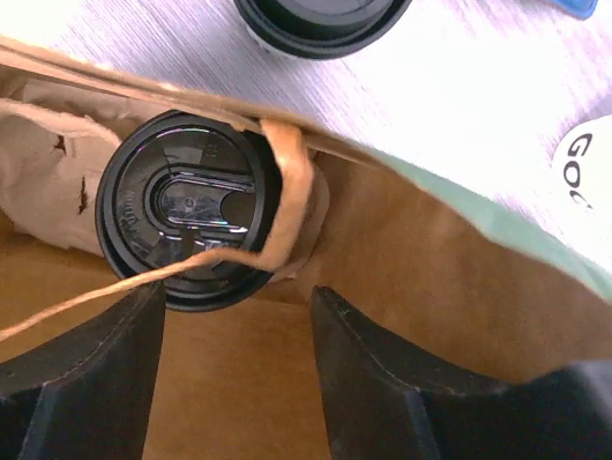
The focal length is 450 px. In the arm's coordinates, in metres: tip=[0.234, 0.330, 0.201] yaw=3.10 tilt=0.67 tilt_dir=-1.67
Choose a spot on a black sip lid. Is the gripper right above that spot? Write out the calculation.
Black sip lid: at (318, 12)
Spot straight below the gripper: (234, 276)
Offset right in the image ≈ 0.035 m
Offset up in the image ≈ 0.104 m
Image right, in the arm's axes = (cos(yaw), sin(yaw)) = (cos(3.10), sin(3.10)) = (-0.999, 0.042)
Image up, in the arm's axes = (-sin(yaw), cos(yaw)) = (-0.042, -0.999)
Move = offset right × image right + offset up × image up = 0.035 × (-0.999, 0.042) + 0.104 × (-0.042, -0.999) = (-0.039, -0.102) m
New position = tip + move = (0.234, 0.330) + (-0.039, -0.102) = (0.195, 0.228) m
Length of the move = √((-0.039)² + (-0.102)²) = 0.109 m
Lined up (within 0.02 m)? 0.109 ≥ 0.02, so no
